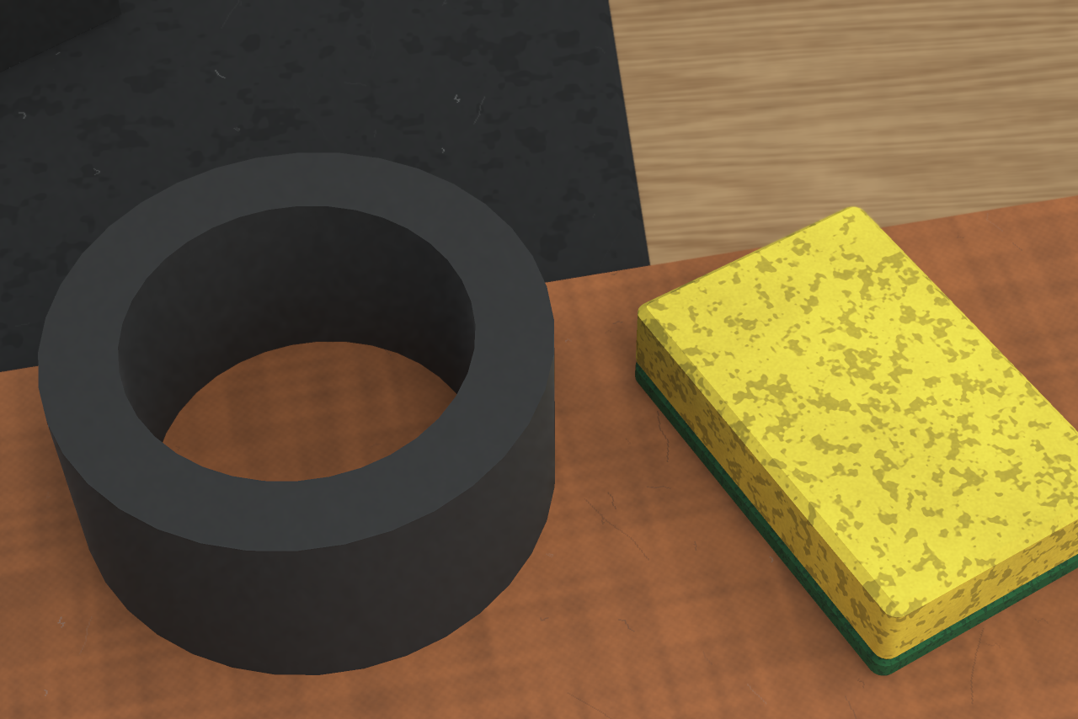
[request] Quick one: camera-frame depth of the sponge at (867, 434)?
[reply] 44.0 centimeters
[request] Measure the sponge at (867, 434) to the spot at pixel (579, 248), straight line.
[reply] 10.6 centimeters
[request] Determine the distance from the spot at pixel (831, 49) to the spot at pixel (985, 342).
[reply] 151.3 centimeters
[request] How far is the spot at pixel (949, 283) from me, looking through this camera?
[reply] 50.2 centimeters
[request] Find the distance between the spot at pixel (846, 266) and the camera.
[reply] 47.1 centimeters
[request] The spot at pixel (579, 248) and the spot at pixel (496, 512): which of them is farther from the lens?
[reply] the spot at pixel (579, 248)
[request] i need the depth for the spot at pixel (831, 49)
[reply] 193.0 centimeters
